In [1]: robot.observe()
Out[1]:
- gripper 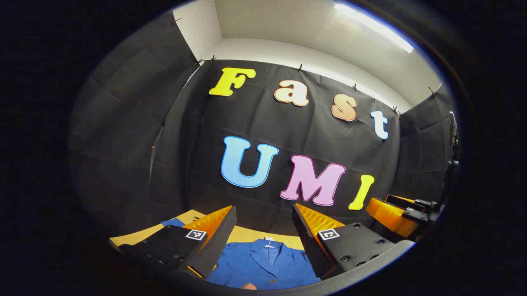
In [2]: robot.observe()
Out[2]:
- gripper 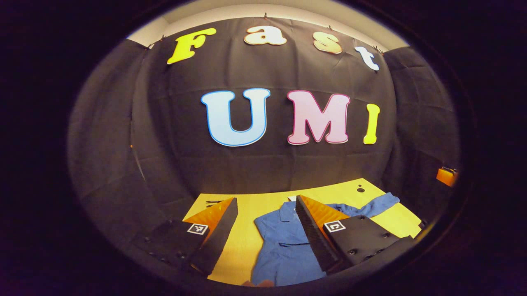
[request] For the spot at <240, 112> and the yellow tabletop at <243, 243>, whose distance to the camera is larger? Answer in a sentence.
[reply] The spot at <240, 112> is deeper.
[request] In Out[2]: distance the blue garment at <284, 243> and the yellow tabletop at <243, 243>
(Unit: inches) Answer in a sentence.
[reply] The distance is about 6.2 inches.
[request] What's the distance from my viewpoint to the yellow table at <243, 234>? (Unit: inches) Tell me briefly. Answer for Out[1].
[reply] About 24.3 inches.
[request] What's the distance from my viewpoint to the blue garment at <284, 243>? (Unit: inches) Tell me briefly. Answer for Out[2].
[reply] Looks like 13.5 inches.
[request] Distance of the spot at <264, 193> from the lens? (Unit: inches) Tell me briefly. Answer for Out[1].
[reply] 29.0 inches from the camera.
